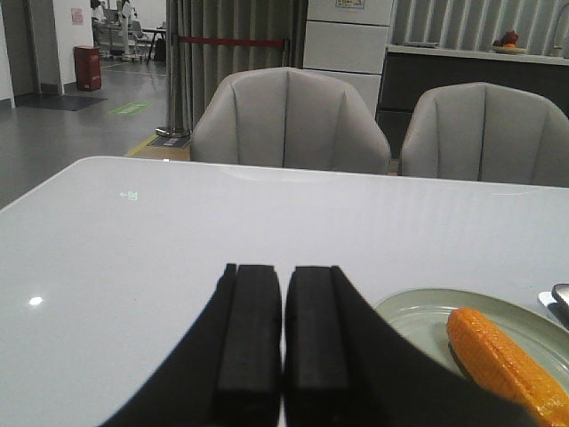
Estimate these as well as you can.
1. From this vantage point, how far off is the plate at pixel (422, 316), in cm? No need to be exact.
42
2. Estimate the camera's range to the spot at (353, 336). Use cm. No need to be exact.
8
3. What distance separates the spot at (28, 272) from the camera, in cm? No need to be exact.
48
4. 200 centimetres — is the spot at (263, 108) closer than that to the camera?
Yes.
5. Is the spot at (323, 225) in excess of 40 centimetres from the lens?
Yes.
